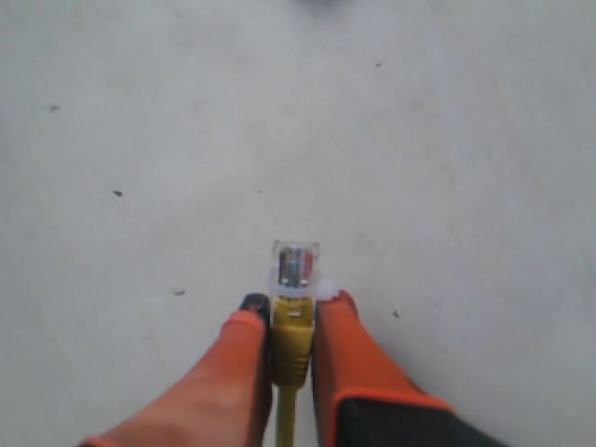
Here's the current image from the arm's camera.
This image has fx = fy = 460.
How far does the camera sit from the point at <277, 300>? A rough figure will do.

~11 centimeters

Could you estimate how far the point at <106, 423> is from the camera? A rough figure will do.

~18 centimeters

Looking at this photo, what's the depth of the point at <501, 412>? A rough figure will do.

~15 centimeters

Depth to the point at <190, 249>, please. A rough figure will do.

~17 centimeters

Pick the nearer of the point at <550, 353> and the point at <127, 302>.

the point at <550, 353>

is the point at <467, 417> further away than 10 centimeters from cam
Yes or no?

yes

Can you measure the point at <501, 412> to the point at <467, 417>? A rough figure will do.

~1 centimeter

